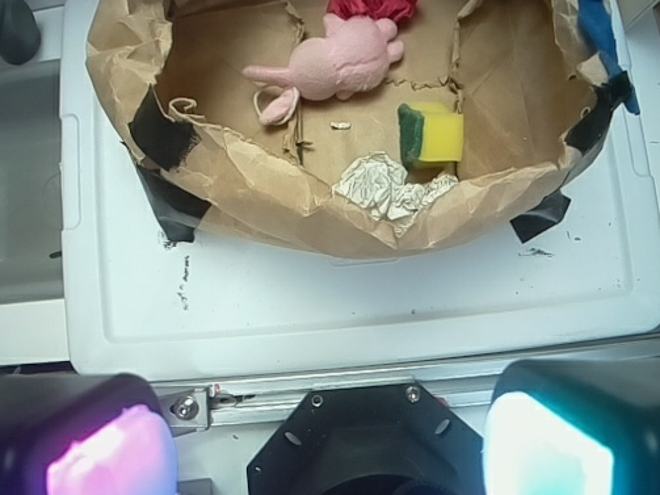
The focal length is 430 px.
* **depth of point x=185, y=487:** 270 millimeters
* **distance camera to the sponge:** 236 millimeters
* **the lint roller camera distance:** not in the image
